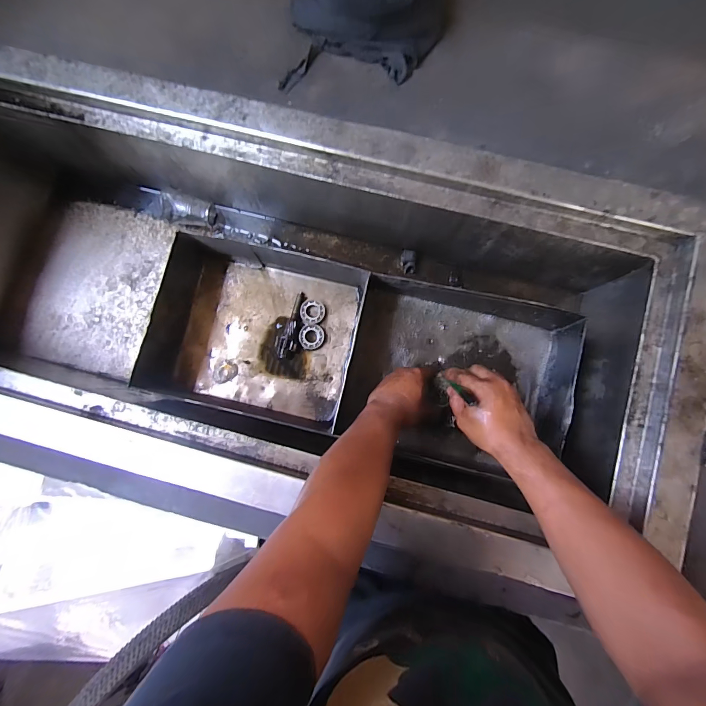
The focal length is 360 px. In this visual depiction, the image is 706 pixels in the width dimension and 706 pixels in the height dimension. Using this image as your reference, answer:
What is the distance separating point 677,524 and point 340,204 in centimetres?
63.0

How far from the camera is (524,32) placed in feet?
1.70

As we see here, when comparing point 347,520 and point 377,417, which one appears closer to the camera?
point 347,520

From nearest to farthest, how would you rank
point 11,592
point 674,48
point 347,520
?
point 347,520 → point 674,48 → point 11,592

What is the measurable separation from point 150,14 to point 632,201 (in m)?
0.74

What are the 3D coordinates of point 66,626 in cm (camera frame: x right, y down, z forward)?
(-81.8, 77.9, 102.5)

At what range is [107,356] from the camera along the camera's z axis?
0.69 m

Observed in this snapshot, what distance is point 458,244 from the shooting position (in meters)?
0.61

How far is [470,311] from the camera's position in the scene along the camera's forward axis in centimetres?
66.5

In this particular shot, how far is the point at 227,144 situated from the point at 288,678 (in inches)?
24.47

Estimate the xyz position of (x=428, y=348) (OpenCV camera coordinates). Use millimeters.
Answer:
(138, -9, 661)

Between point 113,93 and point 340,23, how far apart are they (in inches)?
13.30

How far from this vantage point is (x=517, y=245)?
0.57m

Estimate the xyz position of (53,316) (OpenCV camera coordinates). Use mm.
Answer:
(-580, -70, 695)

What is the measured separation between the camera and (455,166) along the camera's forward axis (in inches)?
19.27

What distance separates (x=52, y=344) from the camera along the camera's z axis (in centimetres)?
69.2

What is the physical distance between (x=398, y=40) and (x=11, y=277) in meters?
0.81

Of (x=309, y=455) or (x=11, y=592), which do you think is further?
(x=11, y=592)

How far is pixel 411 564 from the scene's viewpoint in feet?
1.46

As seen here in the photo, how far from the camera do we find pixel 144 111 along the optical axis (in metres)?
0.53

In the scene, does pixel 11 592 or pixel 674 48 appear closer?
pixel 674 48

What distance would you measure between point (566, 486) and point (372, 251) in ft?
1.65

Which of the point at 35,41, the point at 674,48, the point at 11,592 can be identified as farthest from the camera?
the point at 11,592
